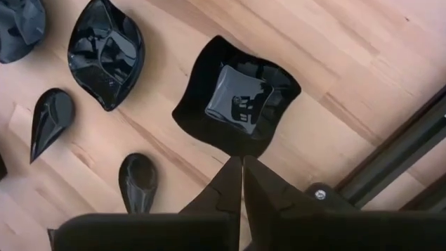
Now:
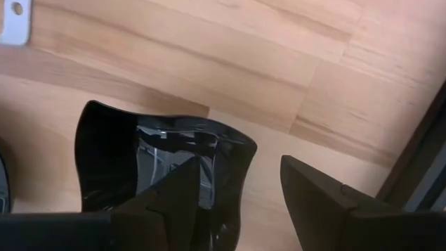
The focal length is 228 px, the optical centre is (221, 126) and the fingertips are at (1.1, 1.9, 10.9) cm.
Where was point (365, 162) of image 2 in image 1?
[361, 137]
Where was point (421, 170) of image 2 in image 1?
[394, 148]
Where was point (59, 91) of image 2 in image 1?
[187, 28]
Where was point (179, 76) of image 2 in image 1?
[265, 44]
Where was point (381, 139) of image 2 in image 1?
[376, 125]
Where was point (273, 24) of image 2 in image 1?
[334, 31]
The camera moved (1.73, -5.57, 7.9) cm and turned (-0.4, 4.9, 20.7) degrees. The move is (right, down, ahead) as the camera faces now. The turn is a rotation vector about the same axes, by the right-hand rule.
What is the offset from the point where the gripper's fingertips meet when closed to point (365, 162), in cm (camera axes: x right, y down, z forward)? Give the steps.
Same point in image 1: (361, 137)
Lens distortion: small
Without the rotation = (361, 137) rotated by (0.4, -4.9, -20.7) degrees = (331, 90)
Disparity in y = 90 - 162 = -72 px
Pixels from centre = 90 - 126 = -36 px
Depth = (focal length * move down - pixels from centre * move ahead) / disparity = (228 * (-5.57) - (-36) * 7.9) / (-72) = (-1269.96 - (-284.4)) / (-72) = -985.56 / (-72) = 13.7 cm
Right of the camera = (x - centre x) * depth / focal length = (365 - 221) * 13.7 / 228 = 8.7 cm
Down from the camera = (y - centre y) * depth / focal length = (162 - 126) * 13.7 / 228 = 2.2 cm
Offset = (right, down, depth) - fingertips = (8.7, 2.2, 13.7) - (1.1, 1.9, 10.9) = (7.6, 0.3, 2.8) cm
Is that point where the fingertips would close? no
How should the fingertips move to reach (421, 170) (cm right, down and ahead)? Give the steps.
Same point in image 1: (394, 148)
Lens distortion: small
Without the rotation = (394, 148) rotated by (0.4, -4.9, -20.7) degrees = (362, 90)
Disparity in y = 90 - 170 = -80 px
Pixels from centre = 90 - 126 = -36 px
Depth = (focal length * move down - pixels from centre * move ahead) / disparity = (228 * (-5.57) - (-36) * 7.9) / (-80) = (-1269.96 - (-284.4)) / (-80) = -985.56 / (-80) = 12.3 cm
Right of the camera = (x - centre x) * depth / focal length = (421 - 221) * 12.3 / 228 = 10.8 cm
Down from the camera = (y - centre y) * depth / focal length = (170 - 126) * 12.3 / 228 = 2.4 cm
Offset = (right, down, depth) - fingertips = (10.8, 2.4, 12.3) - (1.1, 1.9, 10.9) = (9.7, 0.5, 1.4) cm
Is that point where the fingertips would close? no
